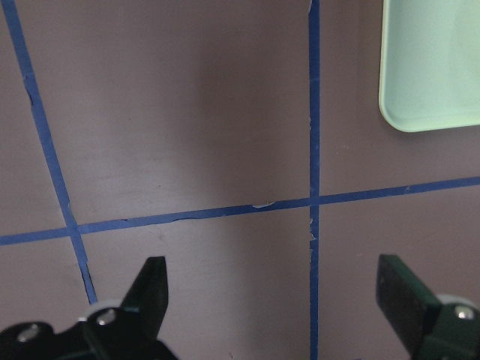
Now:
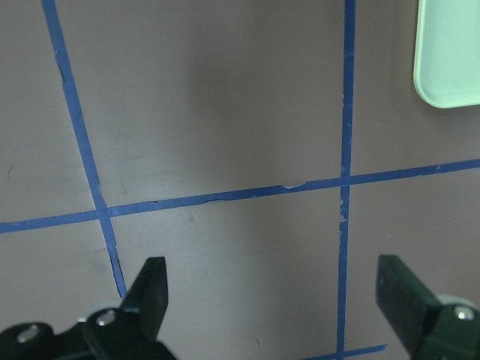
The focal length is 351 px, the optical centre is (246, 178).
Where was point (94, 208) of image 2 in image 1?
[64, 225]
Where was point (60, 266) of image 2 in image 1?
[33, 281]
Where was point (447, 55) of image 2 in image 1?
[413, 79]
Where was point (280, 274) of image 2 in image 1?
[251, 290]
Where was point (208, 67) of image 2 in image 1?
[174, 91]
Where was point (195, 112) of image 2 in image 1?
[162, 134]
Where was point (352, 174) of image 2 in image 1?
[321, 194]
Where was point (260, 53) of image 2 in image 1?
[226, 78]
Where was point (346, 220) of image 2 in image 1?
[316, 238]
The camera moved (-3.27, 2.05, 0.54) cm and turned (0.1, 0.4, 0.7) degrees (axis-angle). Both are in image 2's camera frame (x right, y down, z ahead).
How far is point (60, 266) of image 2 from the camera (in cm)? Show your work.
In image 1: (33, 281)
Lens distortion: small
Corrected for the turn = (33, 281) rotated by (-0.1, -0.4, -0.7) degrees = (31, 285)
Parallax in x = 31 - 60 = -29 px
Pixels from centre = 31 - 246 = -215 px
Depth = (focal length * move right - pixels from centre * move ahead) / parallax = (351 * (-3.27) - (-215) * 0.54) / (-29) = (-1147.77 - (-116.1)) / (-29) = -1031.67 / (-29) = 35.6 cm
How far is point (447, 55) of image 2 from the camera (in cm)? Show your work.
In image 1: (413, 79)
Lens distortion: small
Corrected for the turn = (413, 79) rotated by (-0.1, -0.4, -0.7) degrees = (409, 78)
Parallax in x = 409 - 447 = -38 px
Pixels from centre = 409 - 246 = 163 px
Depth = (focal length * move right - pixels from centre * move ahead) / parallax = (351 * (-3.27) - 163 * 0.54) / (-38) = (-1147.77 - 88.02) / (-38) = -1235.79 / (-38) = 32.5 cm
